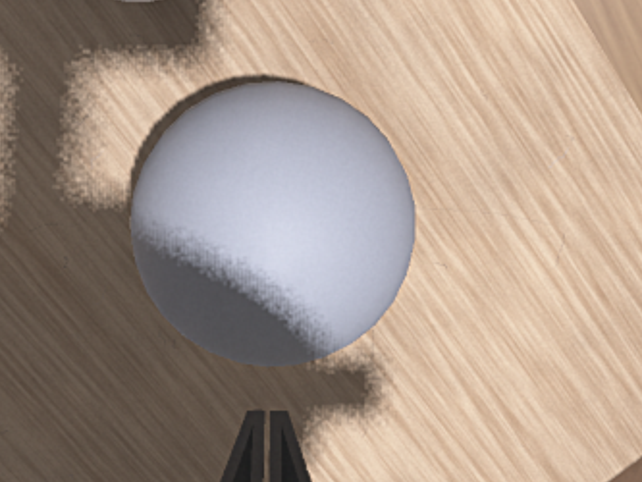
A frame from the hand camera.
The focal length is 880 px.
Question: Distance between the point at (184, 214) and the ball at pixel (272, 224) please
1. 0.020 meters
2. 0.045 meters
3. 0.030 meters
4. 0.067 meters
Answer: 1.

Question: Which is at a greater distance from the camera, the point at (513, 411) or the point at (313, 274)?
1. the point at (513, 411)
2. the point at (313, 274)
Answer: 1.

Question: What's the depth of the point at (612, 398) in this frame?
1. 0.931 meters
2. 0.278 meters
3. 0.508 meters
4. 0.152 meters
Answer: 2.

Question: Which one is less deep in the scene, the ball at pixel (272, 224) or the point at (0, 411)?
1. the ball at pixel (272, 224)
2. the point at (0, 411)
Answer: 1.

